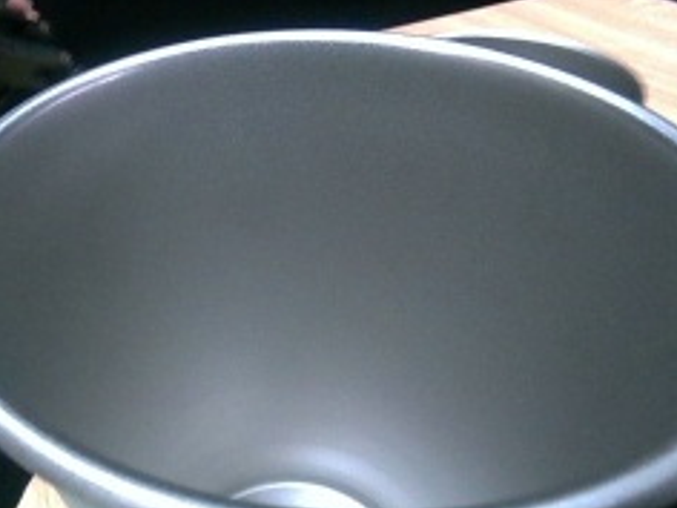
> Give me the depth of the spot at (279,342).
roughly 13.7 cm
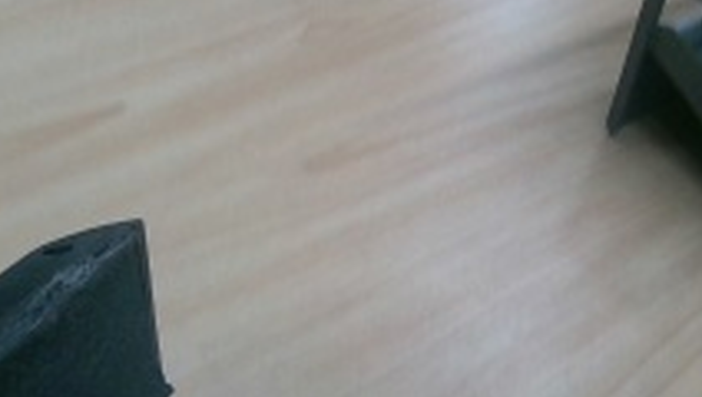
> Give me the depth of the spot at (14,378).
roughly 6.7 cm
